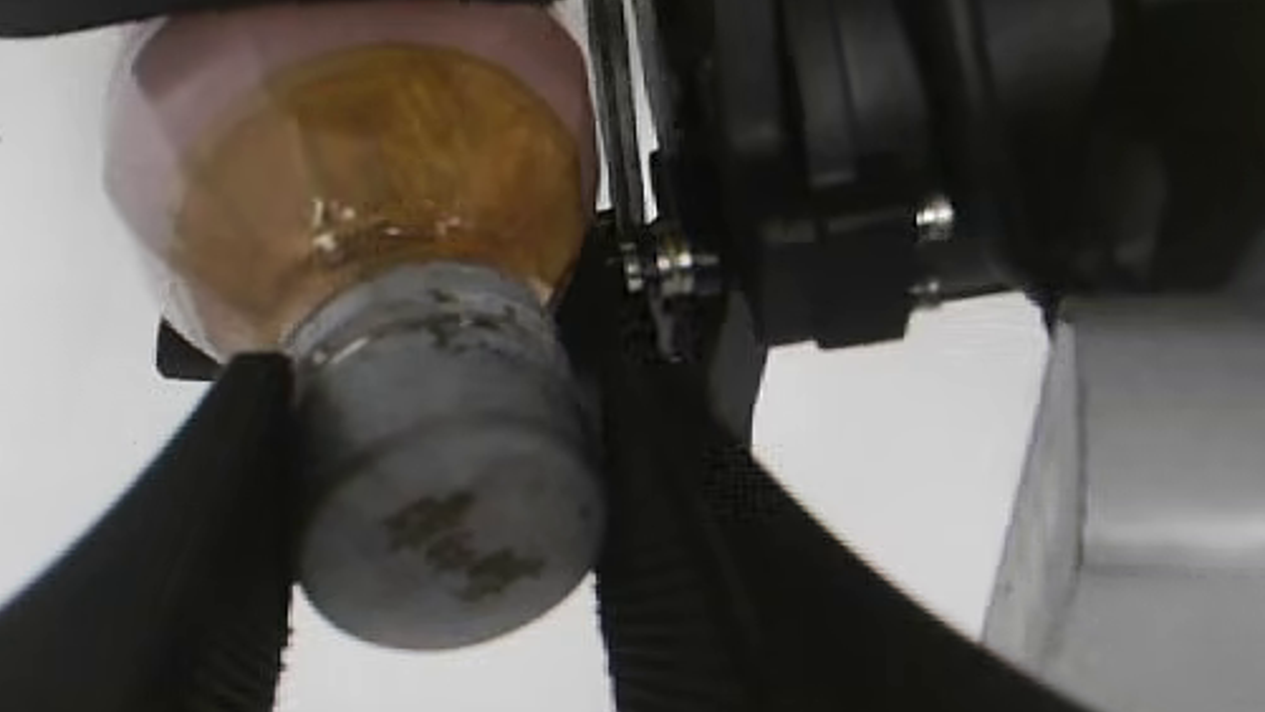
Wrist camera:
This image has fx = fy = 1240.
Side to side, the width of the grey cap seen at (450, 480) is about 25 millimeters.
